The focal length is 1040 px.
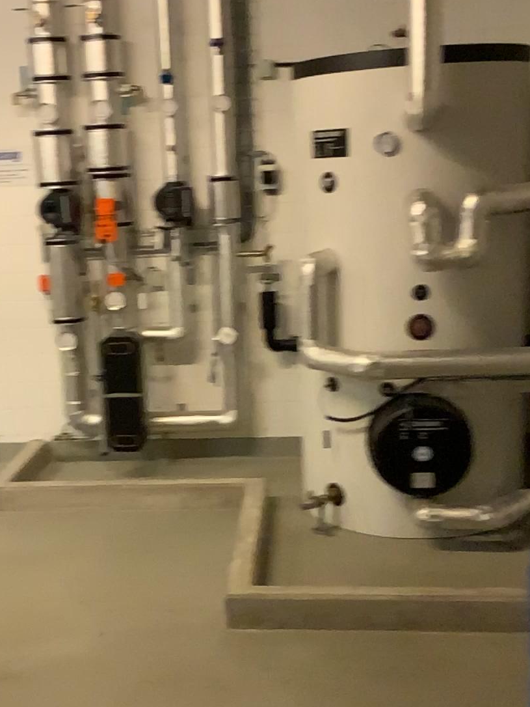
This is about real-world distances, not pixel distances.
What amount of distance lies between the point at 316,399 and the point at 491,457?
2.53 feet

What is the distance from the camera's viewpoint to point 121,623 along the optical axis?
145 inches

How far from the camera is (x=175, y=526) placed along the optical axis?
15.2 feet

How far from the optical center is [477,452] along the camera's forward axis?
14.4ft

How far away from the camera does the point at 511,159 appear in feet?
13.7

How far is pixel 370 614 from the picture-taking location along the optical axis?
11.7 ft

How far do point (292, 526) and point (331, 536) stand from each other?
185mm

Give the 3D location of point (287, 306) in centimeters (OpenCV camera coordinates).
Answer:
(9, -20, 441)

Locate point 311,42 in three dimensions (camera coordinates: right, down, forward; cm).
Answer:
(18, -120, 410)

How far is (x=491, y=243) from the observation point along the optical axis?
403cm

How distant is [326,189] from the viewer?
13.9ft

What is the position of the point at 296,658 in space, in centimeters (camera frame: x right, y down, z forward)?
(10, 99, 338)

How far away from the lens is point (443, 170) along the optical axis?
416cm

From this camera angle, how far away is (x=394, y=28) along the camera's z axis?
3911 mm
